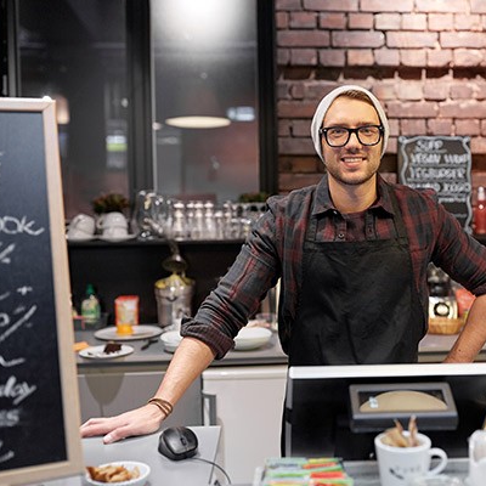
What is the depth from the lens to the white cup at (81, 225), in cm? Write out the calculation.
Opposite edges: (67, 226), (95, 226)
Physical size across the line of sight ≈ 14.8 cm
Size in the image = 95 - 67 = 28 px
Focal length ≈ 690 px
Depth = focal length * physical size / size in the image = 690 * 14.8 / 28 = 364.7 cm
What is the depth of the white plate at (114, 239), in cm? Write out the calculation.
Opposite edges: (98, 240), (136, 238)
Physical size across the line of sight ≈ 19.2 cm
Size in the image = sqrt((136 - 98)^2 + (240 - 238)^2) = 38 px
Depth = focal length * physical size / size in the image = 690 * 19.2 / 38 = 348.6 cm
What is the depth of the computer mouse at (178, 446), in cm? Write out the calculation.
Opposite edges: (158, 444), (198, 444)
Physical size across the line of sight ≈ 8.9 cm
Size in the image = 198 - 158 = 40 px
Depth = focal length * physical size / size in the image = 690 * 8.9 / 40 = 153.5 cm
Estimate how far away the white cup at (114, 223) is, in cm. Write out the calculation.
Opposite edges: (97, 223), (128, 221)
Physical size across the line of sight ≈ 16.2 cm
Size in the image = sqrt((128 - 97)^2 + (223 - 221)^2) = 31 px
Depth = focal length * physical size / size in the image = 690 * 16.2 / 31 = 360.6 cm
